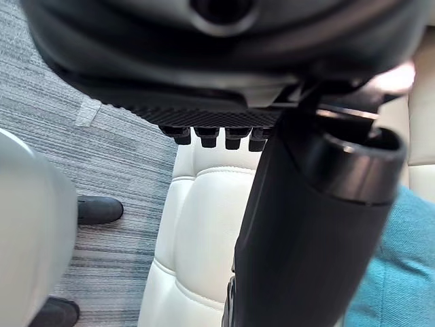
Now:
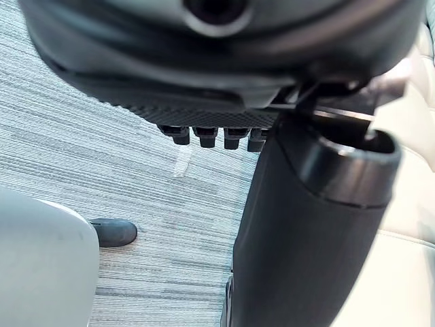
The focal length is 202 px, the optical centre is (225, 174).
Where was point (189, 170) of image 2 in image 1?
[99, 120]
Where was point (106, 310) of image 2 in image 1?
out of view
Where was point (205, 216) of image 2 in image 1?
[119, 176]
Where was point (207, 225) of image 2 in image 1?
[122, 185]
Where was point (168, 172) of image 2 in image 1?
[68, 119]
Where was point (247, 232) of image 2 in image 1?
on the gripper
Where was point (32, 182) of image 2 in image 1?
out of view
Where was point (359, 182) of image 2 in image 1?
moved
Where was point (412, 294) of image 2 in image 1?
hidden
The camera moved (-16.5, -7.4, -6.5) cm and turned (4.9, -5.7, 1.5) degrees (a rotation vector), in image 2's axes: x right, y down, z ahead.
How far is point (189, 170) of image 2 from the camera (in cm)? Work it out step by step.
Same point in image 1: (99, 120)
Lens distortion: small
With the camera's turn undone = (99, 120) rotated by (-4.9, 5.7, -1.5) degrees = (126, 143)
Parallax in x = 126 − 189 = -63 px
Pixels from centre = 126 − 225 = -99 px
Depth = (focal length × move right − pixels from centre × move ahead) ÷ parallax = (202 × (-16.5) − (-99) × (-6.5)) ÷ (-63) = (-3333 − 643.5) ÷ (-63) = -3976.5 ÷ (-63) = 63.1 cm
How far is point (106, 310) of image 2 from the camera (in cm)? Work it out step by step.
Same point in image 1: out of view, so can't triangulate
Depth by eye ≈ 48.8 cm
